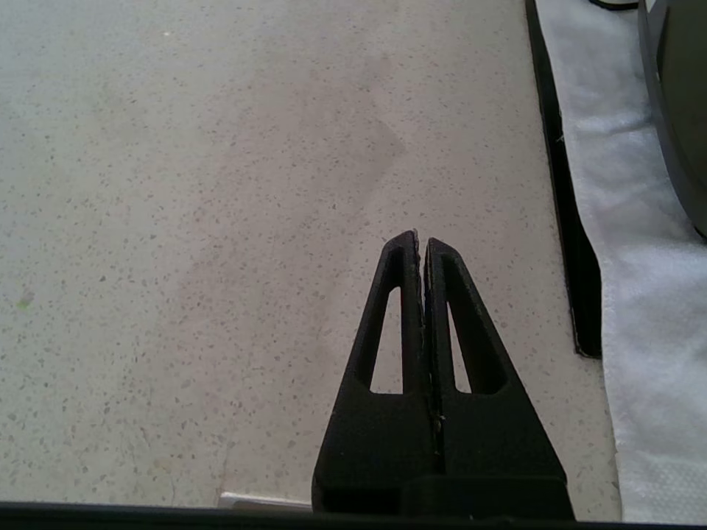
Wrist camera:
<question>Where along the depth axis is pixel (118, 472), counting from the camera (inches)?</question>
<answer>11.0</answer>
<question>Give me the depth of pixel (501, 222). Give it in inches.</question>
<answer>14.6</answer>
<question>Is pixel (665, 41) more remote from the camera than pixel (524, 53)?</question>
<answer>no</answer>
